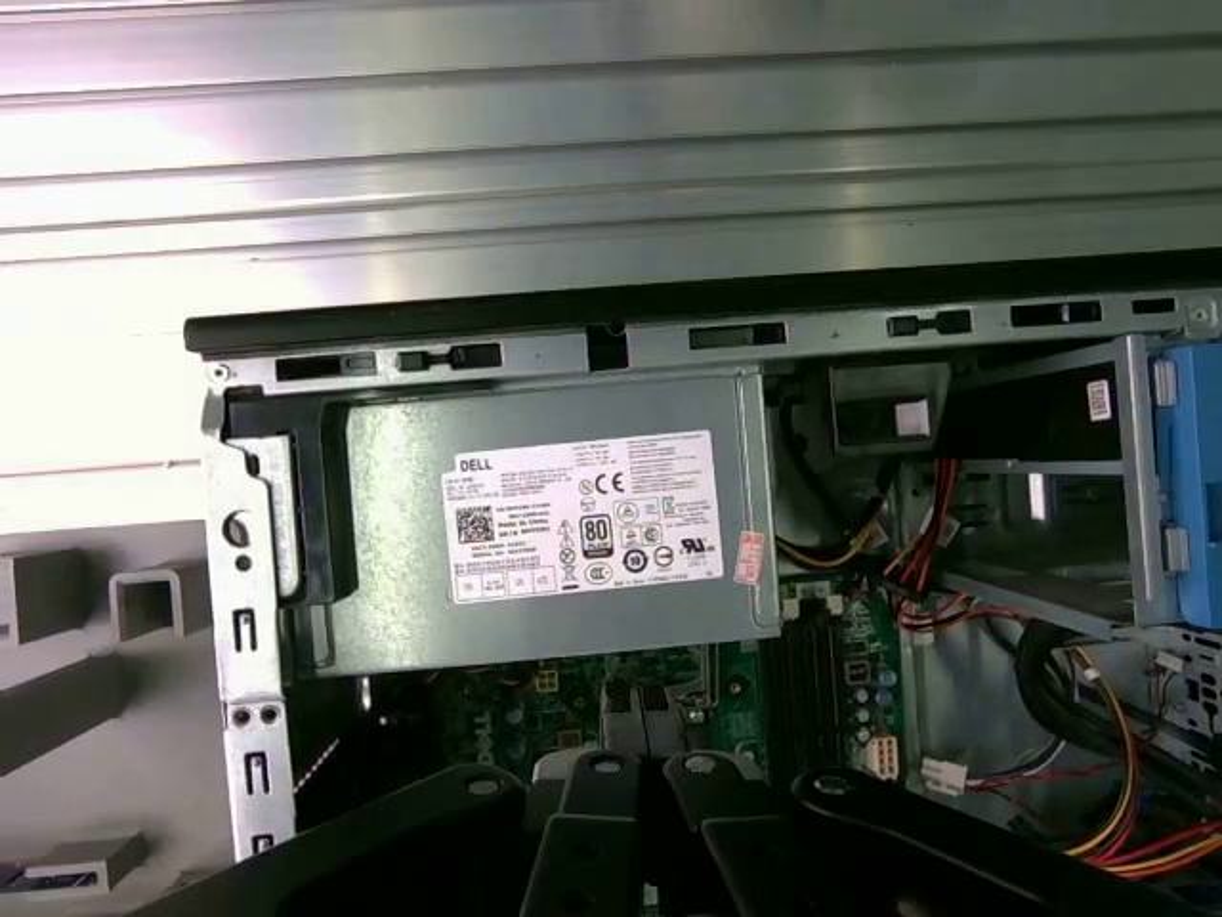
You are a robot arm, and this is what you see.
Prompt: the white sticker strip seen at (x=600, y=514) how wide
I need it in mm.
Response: 42 millimeters

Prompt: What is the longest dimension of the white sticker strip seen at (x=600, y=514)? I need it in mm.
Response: 77 millimeters

